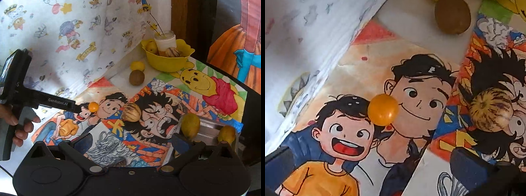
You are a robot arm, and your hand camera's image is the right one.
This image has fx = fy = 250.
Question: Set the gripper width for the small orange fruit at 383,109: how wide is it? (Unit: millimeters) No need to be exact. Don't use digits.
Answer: thirty-three millimetres

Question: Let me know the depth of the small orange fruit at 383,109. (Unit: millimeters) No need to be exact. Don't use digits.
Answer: two hundred fifty-nine millimetres

